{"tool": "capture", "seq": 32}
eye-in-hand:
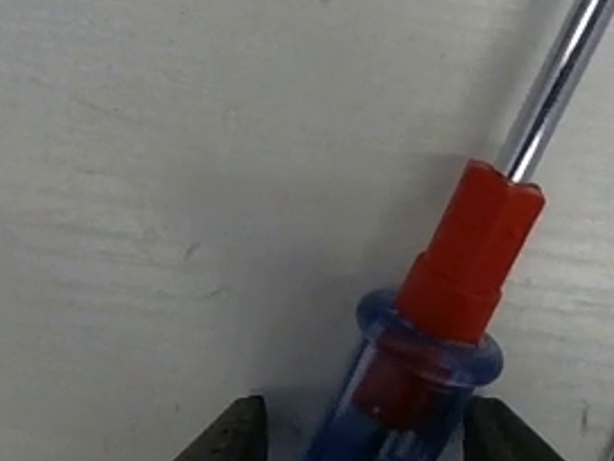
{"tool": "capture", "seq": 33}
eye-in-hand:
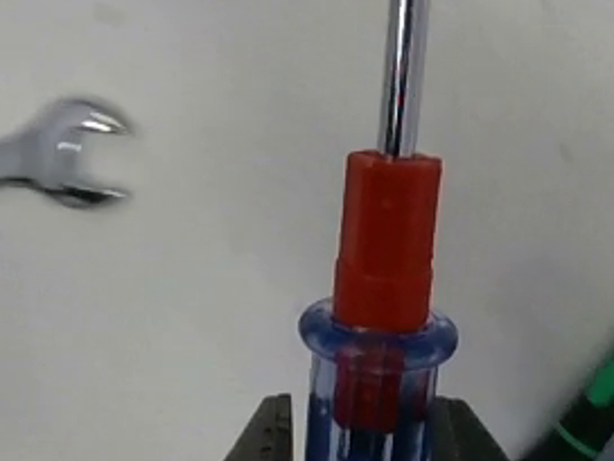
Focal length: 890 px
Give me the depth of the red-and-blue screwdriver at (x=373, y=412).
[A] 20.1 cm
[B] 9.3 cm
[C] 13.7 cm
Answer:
C
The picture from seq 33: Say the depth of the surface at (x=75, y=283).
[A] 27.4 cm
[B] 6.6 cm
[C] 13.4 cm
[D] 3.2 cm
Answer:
A
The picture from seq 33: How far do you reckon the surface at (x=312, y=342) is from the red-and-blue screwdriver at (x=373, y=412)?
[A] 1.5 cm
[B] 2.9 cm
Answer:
A
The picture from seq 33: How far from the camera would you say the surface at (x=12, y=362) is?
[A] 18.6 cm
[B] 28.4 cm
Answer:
B
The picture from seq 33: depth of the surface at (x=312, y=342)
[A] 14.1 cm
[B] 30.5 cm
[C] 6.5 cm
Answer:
A
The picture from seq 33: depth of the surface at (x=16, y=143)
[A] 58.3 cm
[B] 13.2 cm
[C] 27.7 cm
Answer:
C
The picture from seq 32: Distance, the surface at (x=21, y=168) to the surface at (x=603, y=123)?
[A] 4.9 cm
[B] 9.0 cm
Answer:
B
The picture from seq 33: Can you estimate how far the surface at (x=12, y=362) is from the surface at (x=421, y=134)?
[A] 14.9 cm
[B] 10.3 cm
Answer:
A
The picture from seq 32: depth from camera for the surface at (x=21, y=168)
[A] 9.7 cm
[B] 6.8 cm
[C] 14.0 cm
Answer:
C
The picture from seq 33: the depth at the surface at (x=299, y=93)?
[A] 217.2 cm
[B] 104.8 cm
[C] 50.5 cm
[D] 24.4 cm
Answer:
D
